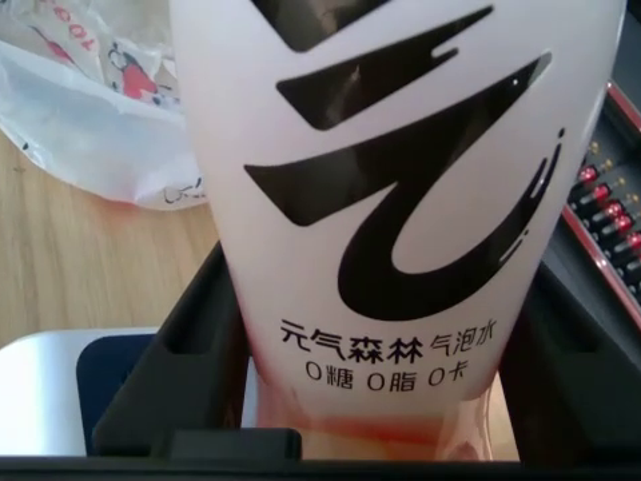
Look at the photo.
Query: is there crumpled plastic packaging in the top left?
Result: Yes, there is.
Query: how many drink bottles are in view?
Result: There is one drink bottle.
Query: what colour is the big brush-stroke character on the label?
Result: Black
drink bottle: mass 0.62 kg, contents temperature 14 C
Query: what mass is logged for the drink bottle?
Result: 0.62 kg
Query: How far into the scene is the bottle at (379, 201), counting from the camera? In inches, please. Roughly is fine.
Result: 2
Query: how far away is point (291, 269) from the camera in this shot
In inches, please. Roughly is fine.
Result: 3
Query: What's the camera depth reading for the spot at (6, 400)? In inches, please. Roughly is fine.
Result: 4
